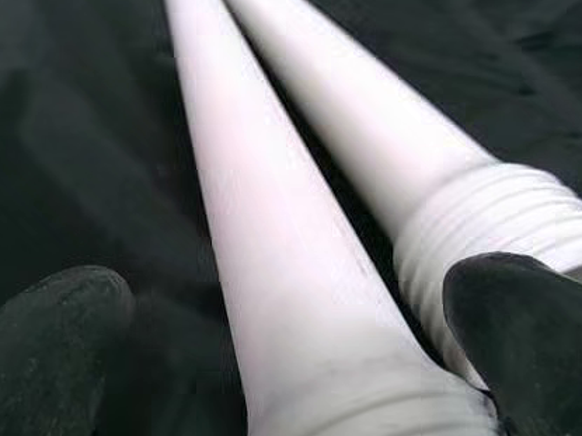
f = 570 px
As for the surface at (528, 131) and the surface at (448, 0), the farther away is the surface at (448, 0).
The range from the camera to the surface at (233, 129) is 13.4 cm.
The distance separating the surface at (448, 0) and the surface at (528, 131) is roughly 10.4 cm.
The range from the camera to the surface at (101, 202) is 14.3 cm.
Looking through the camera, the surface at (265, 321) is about 9.5 cm away.
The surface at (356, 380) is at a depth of 8.3 cm.
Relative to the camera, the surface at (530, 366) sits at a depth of 7.6 cm.
